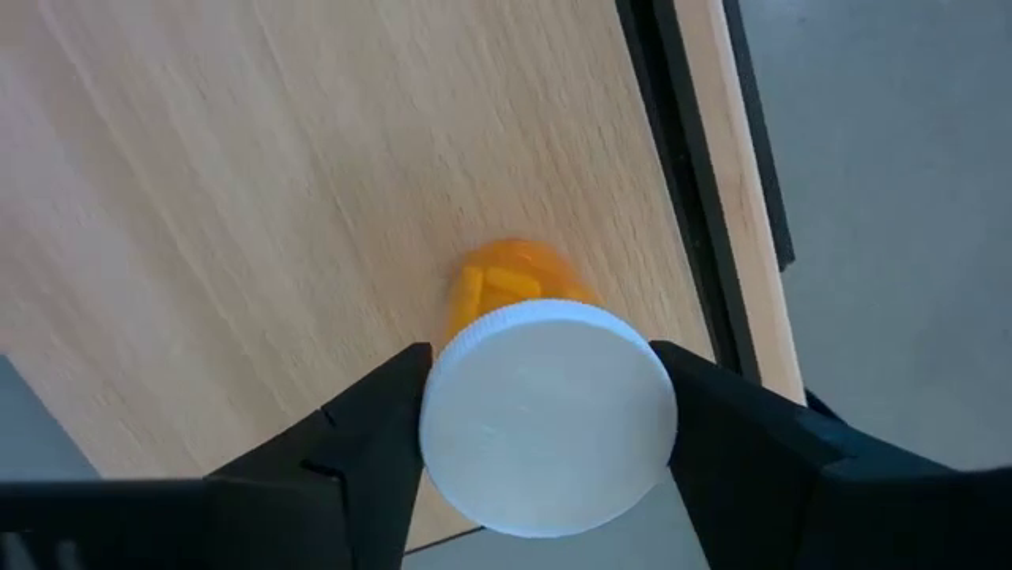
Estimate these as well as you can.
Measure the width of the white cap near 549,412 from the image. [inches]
1.7 inches.
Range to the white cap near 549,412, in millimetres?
86 millimetres.
